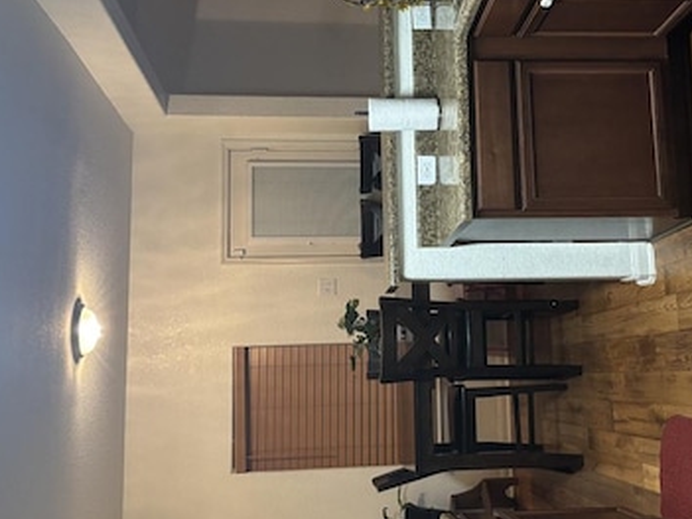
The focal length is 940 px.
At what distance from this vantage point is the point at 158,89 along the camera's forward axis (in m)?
4.82

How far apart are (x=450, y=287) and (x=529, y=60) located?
2486mm

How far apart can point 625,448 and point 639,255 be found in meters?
0.75

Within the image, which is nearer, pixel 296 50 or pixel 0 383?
pixel 0 383

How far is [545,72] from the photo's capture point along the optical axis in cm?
282

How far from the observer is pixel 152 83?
466 centimetres

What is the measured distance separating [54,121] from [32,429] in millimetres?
1188

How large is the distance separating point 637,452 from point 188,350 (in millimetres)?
2669

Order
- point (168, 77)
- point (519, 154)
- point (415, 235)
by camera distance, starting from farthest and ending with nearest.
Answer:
point (168, 77)
point (415, 235)
point (519, 154)

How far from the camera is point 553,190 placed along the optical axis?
2.85 meters

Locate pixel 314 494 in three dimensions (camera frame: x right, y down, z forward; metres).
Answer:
(-0.16, 1.25, 5.12)

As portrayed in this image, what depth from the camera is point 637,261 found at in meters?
3.35

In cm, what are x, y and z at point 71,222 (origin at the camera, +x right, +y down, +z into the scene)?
(-116, -16, 412)

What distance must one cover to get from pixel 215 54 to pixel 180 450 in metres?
2.14

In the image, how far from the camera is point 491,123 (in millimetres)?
2814

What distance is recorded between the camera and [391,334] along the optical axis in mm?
3880

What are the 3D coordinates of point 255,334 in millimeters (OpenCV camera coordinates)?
(-491, 408, 5254)

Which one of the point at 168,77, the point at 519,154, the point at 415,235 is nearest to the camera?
the point at 519,154

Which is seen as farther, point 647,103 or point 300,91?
point 300,91

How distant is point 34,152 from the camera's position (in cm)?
356

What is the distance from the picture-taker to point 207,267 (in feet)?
17.4

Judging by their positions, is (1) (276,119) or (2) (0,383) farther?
(1) (276,119)

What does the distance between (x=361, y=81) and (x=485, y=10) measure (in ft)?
9.07
